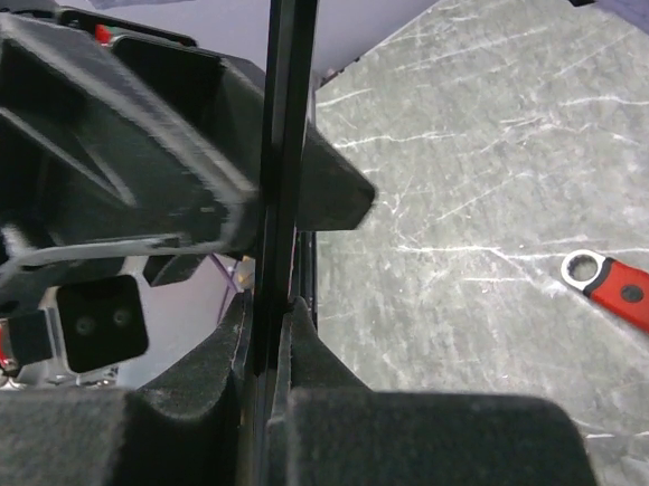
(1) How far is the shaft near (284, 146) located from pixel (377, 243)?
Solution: Looks like 45.2 centimeters.
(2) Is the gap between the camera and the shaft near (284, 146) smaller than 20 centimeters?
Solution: yes
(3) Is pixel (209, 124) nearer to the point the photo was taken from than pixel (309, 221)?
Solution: no
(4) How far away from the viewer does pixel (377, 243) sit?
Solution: The camera is 55.0 centimeters from pixel (377, 243).
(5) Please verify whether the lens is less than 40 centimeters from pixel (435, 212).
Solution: no
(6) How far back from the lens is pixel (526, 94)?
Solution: Around 48.2 centimeters.
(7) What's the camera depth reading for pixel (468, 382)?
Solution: That's 42.5 centimeters.
